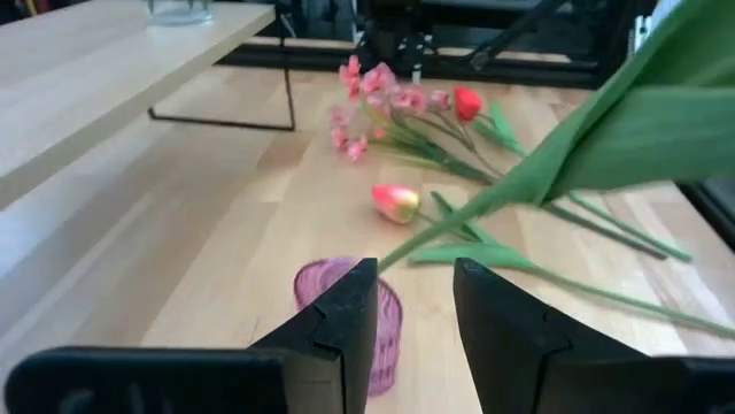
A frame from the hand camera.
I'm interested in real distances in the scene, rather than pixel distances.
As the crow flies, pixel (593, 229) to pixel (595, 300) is 88 millimeters.
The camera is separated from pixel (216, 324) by 265 millimeters.
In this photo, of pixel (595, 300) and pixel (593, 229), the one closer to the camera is pixel (595, 300).
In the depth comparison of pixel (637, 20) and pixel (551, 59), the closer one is pixel (637, 20).
